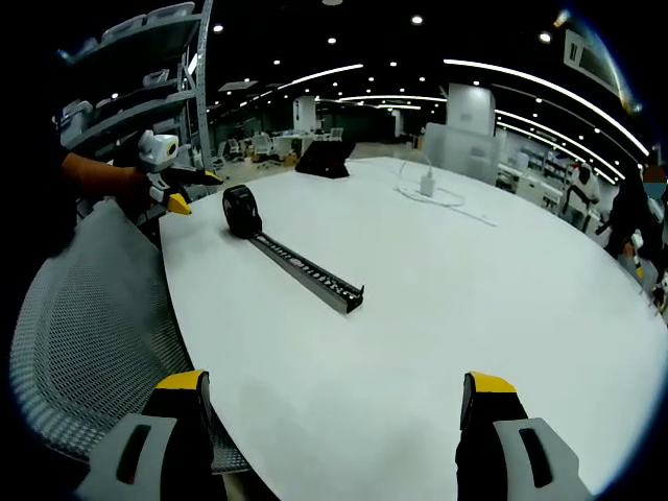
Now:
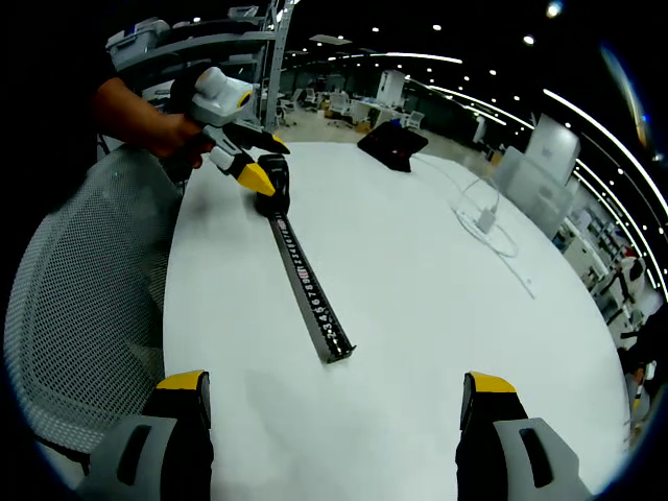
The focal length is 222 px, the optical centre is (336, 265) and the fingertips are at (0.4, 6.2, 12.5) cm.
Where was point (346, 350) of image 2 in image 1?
[357, 295]
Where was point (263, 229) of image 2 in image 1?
[246, 247]
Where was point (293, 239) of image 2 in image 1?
[276, 244]
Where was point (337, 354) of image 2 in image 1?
[351, 301]
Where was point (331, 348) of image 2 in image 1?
[345, 298]
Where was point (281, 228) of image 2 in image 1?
[262, 241]
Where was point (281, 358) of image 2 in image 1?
[304, 324]
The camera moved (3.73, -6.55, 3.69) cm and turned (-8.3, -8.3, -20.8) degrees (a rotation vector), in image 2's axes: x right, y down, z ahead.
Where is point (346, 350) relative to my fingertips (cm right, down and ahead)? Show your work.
Same point in image 1: (357, 295)
Lens distortion: small
Corrected for the turn = (357, 295) rotated by (8.3, 8.3, 20.8) degrees = (383, 275)
Parallax in y = 275 - 350 = -75 px
Pixels from centre = 275 - 265 = 10 px
Depth = (focal length * move down - pixels from centre * move ahead) / parallax = (222 * (-6.55) - 10 * 3.69) / (-75) = (-1454.1 - 36.9) / (-75) = -1491 / (-75) = 19.9 cm
Right of the camera ≈ 0.9 cm
Down from the camera ≈ 8.1 cm
Offset = (right, down, depth) - fingertips = (0.9, 8.1, 19.9) - (0.4, 6.2, 12.5) = (0.5, 1.9, 7.4) cm
Would closing now pinch that exact spot? no
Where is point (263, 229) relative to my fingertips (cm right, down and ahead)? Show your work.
Same point in image 1: (246, 247)
Lens distortion: small
Corrected for the turn = (246, 247) rotated by (8.3, 8.3, 20.8) degrees = (296, 191)
Parallax in y = 191 - 229 = -38 px
Pixels from centre = 191 - 265 = -74 px
Depth = (focal length * move down - pixels from centre * move ahead) / parallax = (222 * (-6.55) - (-74) * 3.69) / (-38) = (-1454.1 - (-273.06)) / (-38) = -1181.04 / (-38) = 31.1 cm
Right of the camera ≈ -10.7 cm
Down from the camera ≈ -5.3 cm
Offset = (right, down, depth) - fingertips = (-10.7, -5.3, 31.1) - (0.4, 6.2, 12.5) = (-11.1, -11.5, 18.6) cm
Would closing now pinch that exact spot? no
